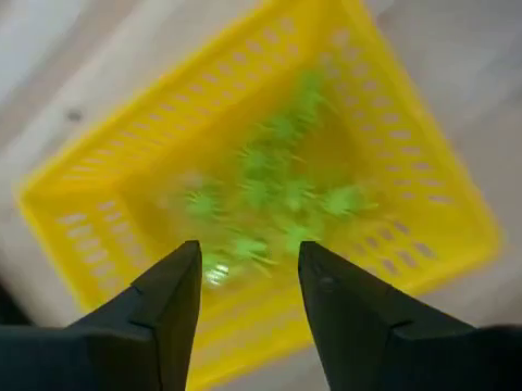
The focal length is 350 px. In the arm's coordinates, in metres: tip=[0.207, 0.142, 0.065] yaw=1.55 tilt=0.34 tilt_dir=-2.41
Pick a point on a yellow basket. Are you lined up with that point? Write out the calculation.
Yellow basket: pixel (426, 238)
Going straight down, the gripper lands at: (276, 221)
Gap right in the picture ≈ 0.061 m
Gap up in the picture ≈ 0.001 m
Picture right, in the arm's axes = (cos(yaw), sin(yaw)) = (cos(1.55), sin(1.55)) = (0.021, 1.000)
Picture up, in the arm's axes = (-sin(yaw), cos(yaw)) = (-1.000, 0.021)
Move = gap right · picture right + gap up · picture up = 0.061 · (0.021, 1.000) + 0.001 · (-1.000, 0.021) = (0.000, 0.061) m
Target = tip + move = (0.207, 0.142) + (0.000, 0.061) = (0.207, 0.203) m
Length of the move = √(0.000² + 0.061²) = 0.061 m
Lined up (within 0.02 m)? 0.061 ≥ 0.02, so no
